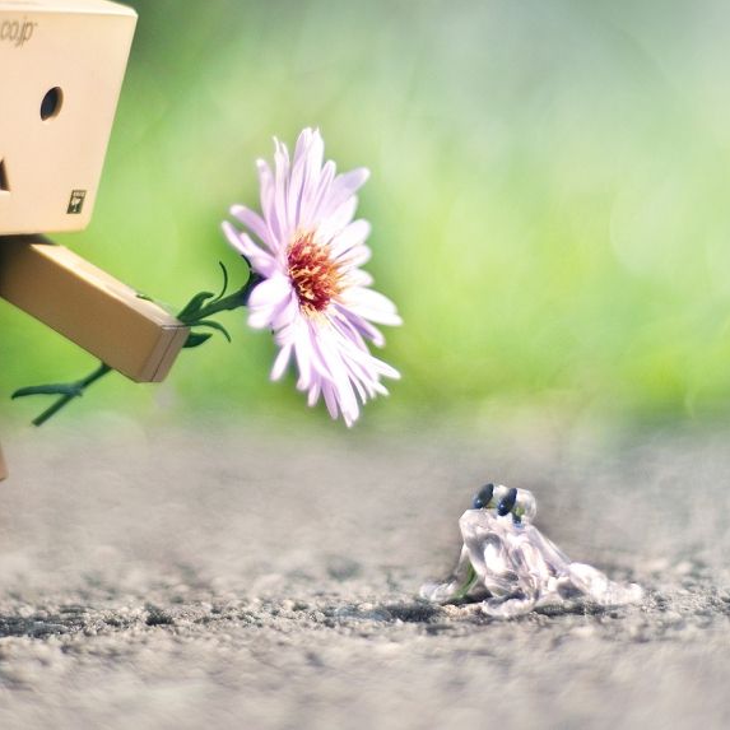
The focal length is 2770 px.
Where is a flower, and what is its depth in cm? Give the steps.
Location: (315, 277)
Edge pixels: (275, 139), (348, 426)
Span in pixels = sqrt((348 - 275)^2 + (426 - 139)^2) = 296 px
Real span: about 3.4 cm
Distance = focal length * real span / span in pixels = 2770 * 3.4 / 296 = 31.8 cm
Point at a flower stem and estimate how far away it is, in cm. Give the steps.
Location: (186, 317)
Edge pixels: (33, 422), (260, 280)
Span in pixels = sqrt((260 - 33)^2 + (422 - 280)^2) = 268 px
Real span: about 3.1 cm
Distance = focal length * real span / span in pixels = 2770 * 3.1 / 268 = 32.0 cm
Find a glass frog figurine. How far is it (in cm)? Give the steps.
Location: (519, 562)
Edge pixels: (463, 542), (636, 601)
Span in pixels = sqrt((636 - 463)^2 + (601 - 542)^2) = 183 px
Real span: about 2.2 cm
Distance = focal length * real span / span in pixels = 2770 * 2.2 / 183 = 33.3 cm
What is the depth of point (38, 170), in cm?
31.4
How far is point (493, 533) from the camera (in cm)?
32.5
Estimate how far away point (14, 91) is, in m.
0.307
